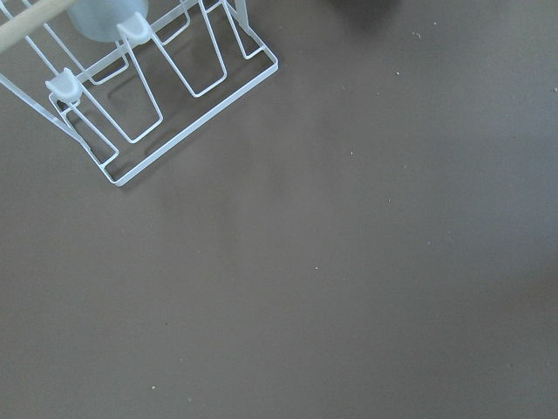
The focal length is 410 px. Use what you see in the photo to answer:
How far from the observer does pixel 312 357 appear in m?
0.408

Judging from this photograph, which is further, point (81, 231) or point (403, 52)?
point (403, 52)

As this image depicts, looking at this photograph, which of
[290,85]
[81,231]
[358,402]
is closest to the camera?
[358,402]

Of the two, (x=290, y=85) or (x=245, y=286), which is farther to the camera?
(x=290, y=85)

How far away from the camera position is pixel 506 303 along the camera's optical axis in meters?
0.417

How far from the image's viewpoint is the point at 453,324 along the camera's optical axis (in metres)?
0.413

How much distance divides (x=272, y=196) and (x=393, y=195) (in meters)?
0.131

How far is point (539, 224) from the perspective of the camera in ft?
1.418

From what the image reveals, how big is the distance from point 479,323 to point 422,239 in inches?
3.98

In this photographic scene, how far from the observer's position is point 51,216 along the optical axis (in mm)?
437

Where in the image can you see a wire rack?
(148, 97)

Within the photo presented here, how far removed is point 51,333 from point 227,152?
26.1cm

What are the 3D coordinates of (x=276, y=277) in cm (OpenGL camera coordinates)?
(-0.3, -6.8, -42.3)

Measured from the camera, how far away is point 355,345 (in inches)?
16.15

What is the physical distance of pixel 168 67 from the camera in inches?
18.44

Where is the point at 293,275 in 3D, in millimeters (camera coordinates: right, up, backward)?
(15, -66, -424)

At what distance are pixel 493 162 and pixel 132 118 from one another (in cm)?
40.3

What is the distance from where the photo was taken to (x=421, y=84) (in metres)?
0.463
